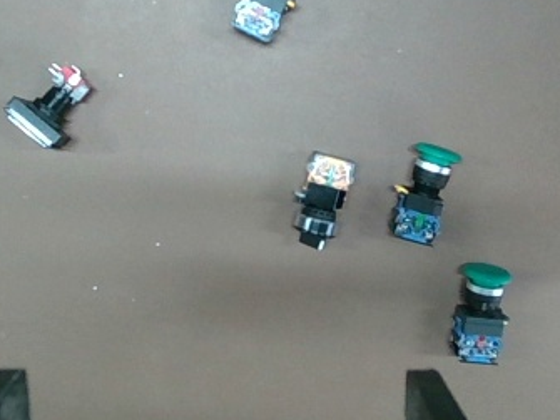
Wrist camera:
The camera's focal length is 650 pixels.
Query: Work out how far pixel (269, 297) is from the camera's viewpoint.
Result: 55.9cm
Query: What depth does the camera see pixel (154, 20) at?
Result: 51.4cm
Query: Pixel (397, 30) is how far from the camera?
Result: 51.8cm
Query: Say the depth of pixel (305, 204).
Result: 52.6cm
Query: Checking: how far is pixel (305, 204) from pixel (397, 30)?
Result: 15.9cm
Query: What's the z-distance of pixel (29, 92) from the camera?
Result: 52.4cm
